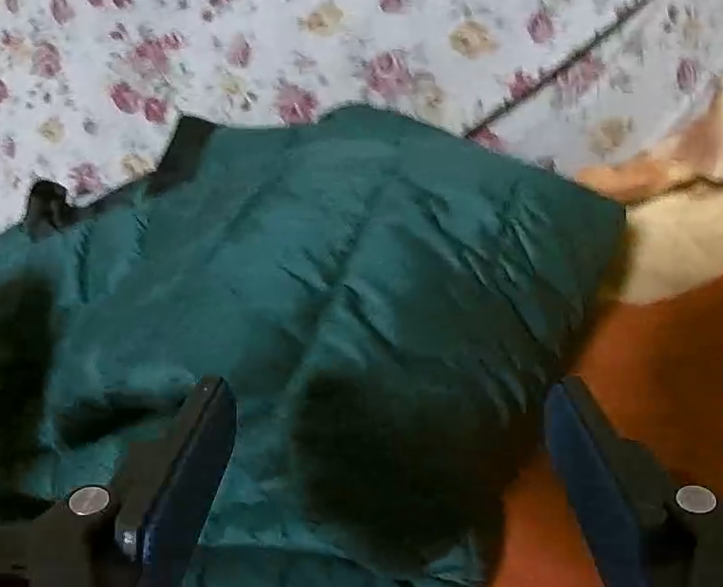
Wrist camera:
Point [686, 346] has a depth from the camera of 233 millimetres.
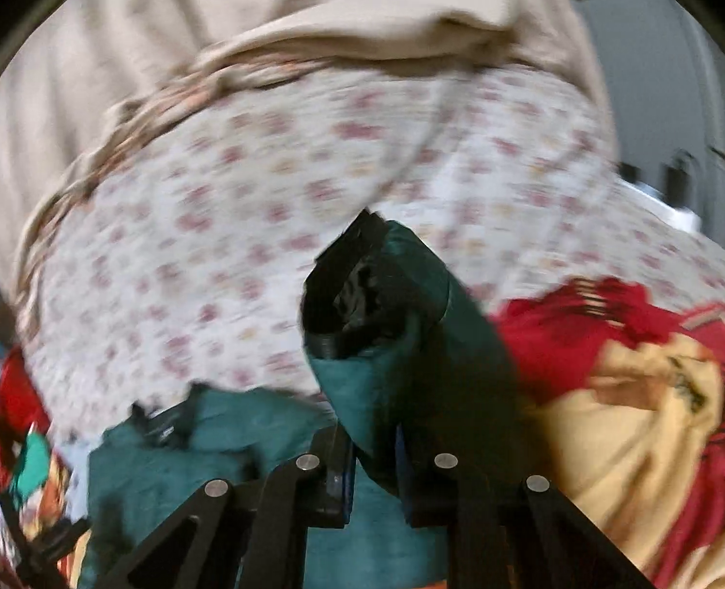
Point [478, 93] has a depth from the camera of 325 millimetres.
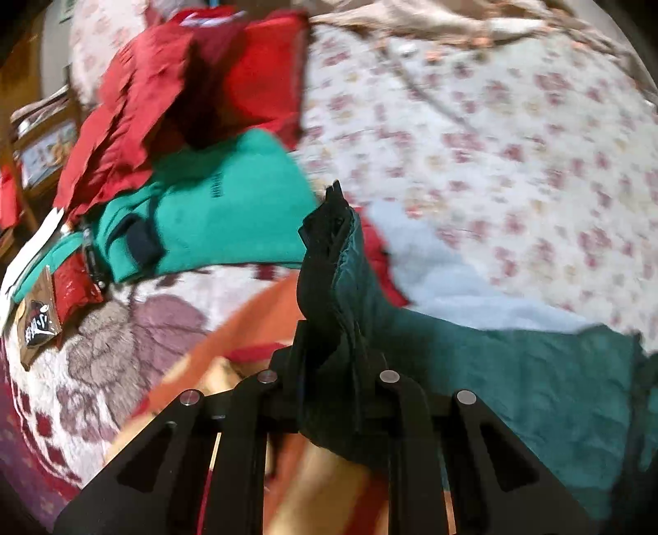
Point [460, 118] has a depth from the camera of 296 millimetres.
